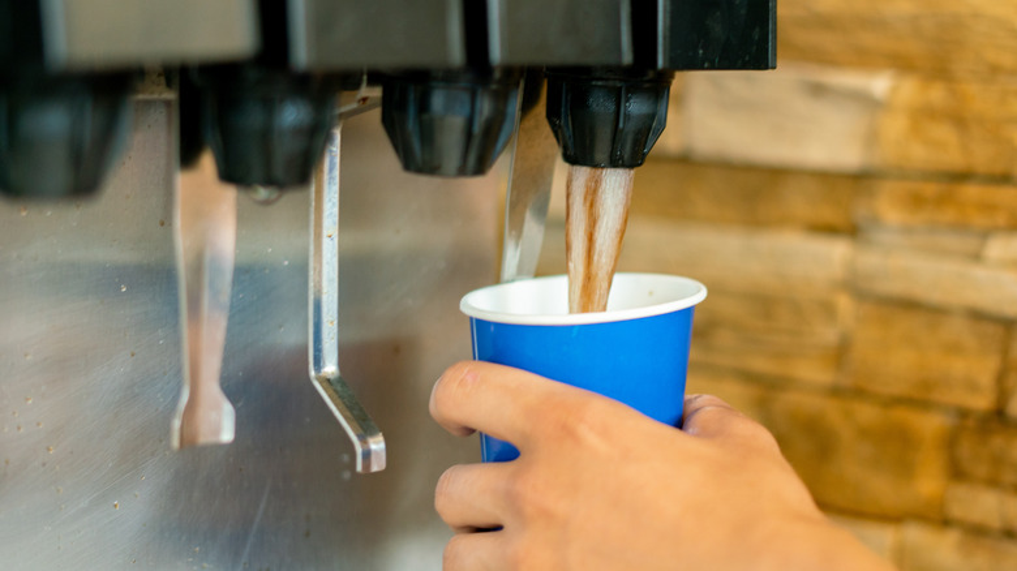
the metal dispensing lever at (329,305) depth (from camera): 20.6 in.
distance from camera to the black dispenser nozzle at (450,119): 17.4 in.
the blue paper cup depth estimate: 20.3 in.
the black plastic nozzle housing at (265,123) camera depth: 16.3 in.
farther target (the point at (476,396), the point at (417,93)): The point at (476,396).
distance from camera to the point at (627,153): 19.1 in.
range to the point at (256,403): 23.0 in.
